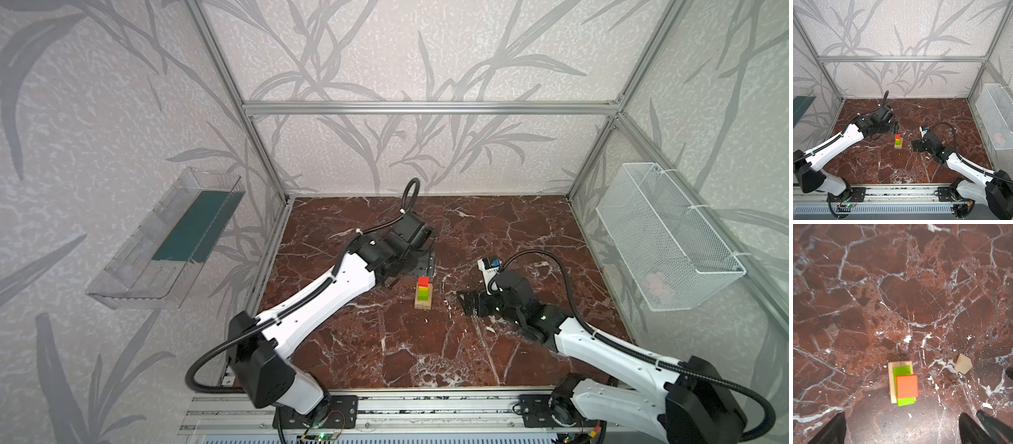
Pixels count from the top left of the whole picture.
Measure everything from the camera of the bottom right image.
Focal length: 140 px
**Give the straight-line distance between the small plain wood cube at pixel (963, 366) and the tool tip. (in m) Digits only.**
0.265

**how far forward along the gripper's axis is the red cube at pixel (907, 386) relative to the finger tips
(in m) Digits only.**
0.093

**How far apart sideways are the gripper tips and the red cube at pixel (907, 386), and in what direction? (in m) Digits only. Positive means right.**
+0.007

